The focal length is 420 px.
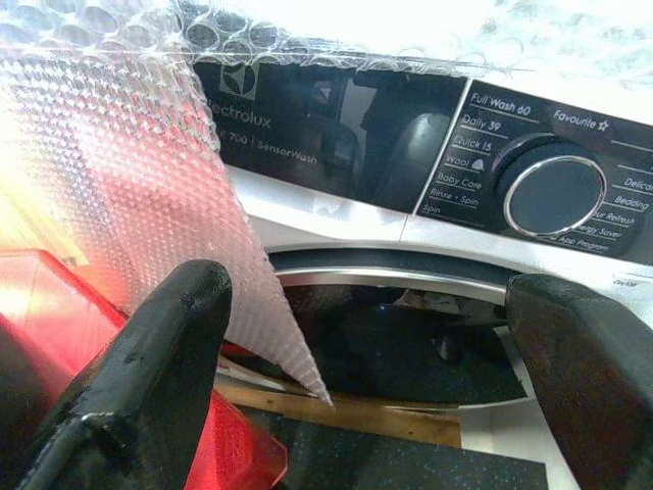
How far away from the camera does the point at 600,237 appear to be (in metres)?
0.247

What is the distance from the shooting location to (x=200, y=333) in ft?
0.250

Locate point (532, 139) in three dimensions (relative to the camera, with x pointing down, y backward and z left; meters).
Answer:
(-0.055, -0.211, -0.103)

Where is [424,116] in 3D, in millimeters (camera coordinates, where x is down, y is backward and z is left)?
(-66, -209, -48)

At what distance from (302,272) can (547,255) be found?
16.2cm

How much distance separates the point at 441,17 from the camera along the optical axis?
0.120 metres

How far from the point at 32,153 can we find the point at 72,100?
0.085 m

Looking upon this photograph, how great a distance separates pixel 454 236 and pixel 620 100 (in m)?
0.109

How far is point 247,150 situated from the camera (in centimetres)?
23.7

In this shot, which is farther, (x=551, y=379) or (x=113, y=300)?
(x=113, y=300)

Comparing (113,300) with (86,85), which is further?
(113,300)

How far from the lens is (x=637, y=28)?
0.122 metres

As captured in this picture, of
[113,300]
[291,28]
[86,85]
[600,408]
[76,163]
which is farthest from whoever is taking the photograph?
[113,300]

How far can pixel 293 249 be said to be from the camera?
0.975 feet

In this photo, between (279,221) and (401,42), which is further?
(279,221)

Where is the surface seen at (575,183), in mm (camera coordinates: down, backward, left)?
(-33, -210, -125)

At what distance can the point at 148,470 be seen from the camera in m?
0.061

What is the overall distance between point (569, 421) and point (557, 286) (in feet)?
0.089

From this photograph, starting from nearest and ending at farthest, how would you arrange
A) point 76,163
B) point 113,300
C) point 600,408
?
point 600,408, point 76,163, point 113,300

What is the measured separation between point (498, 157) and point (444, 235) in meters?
0.061

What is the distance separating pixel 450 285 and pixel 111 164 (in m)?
0.215

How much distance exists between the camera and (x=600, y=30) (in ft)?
0.393

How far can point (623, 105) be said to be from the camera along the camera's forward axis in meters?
0.196
